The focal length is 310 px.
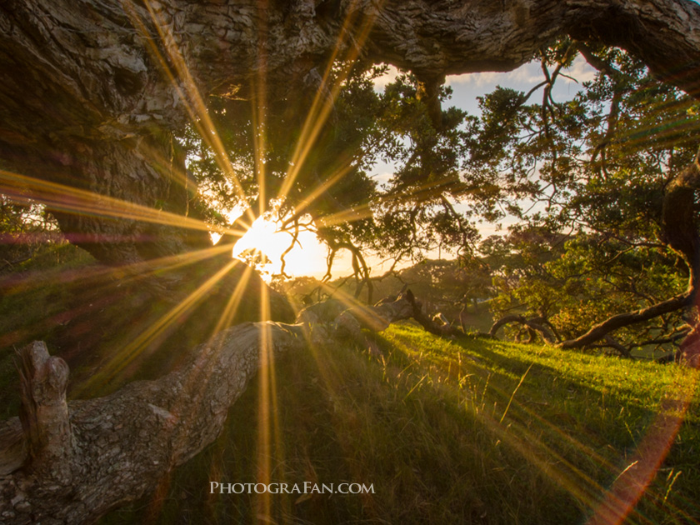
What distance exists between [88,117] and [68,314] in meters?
6.62

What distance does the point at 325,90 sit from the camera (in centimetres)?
527

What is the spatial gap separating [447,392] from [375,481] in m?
1.61

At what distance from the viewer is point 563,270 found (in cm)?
1226

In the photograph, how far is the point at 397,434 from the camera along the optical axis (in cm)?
296

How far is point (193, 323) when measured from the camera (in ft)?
17.6

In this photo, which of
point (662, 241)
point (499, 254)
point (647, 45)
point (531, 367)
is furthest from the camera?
point (499, 254)

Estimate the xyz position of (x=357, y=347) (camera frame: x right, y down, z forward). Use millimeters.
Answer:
(7, 1627, 6126)

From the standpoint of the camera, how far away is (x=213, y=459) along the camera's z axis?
105 inches

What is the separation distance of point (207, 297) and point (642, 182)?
1095cm

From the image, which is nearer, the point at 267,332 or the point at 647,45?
the point at 267,332

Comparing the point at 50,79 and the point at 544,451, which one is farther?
the point at 544,451

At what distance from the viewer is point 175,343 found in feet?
16.0

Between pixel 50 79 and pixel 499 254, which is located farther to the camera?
pixel 499 254

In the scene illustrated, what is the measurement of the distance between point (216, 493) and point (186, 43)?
13.8 ft

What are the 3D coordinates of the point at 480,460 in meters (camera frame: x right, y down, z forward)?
(0.96, 1.57, 2.72)

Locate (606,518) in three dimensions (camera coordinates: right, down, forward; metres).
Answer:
(1.63, 1.71, 2.46)

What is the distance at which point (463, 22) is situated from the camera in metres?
4.24

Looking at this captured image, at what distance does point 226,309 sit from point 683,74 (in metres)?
7.85

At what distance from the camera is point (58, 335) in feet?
18.5

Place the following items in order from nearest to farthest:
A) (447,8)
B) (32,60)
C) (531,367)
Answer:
(32,60)
(447,8)
(531,367)

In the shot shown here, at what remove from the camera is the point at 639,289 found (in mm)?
14727

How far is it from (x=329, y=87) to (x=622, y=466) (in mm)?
6259
